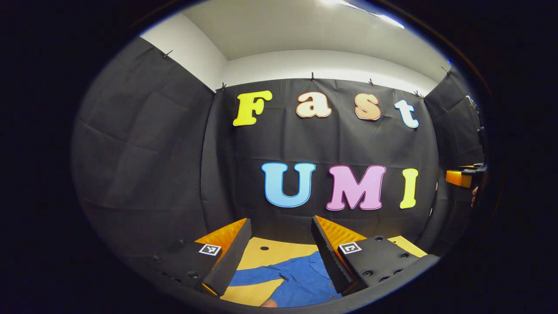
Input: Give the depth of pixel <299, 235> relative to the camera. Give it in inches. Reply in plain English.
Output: From the lens, pixel <299, 235> is about 31.6 inches away.
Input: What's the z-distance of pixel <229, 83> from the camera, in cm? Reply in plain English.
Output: The camera is separated from pixel <229, 83> by 121.7 centimeters.
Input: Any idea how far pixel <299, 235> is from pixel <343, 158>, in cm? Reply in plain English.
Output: Between pixel <299, 235> and pixel <343, 158>, the distance is 63.2 centimeters.
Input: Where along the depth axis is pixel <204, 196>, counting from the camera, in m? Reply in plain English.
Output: Pixel <204, 196> appears at a camera distance of 0.925 meters.
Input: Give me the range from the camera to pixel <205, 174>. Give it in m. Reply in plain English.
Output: In camera coordinates, pixel <205, 174> has a depth of 0.970 meters.
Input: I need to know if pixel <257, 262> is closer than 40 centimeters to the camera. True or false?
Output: False.
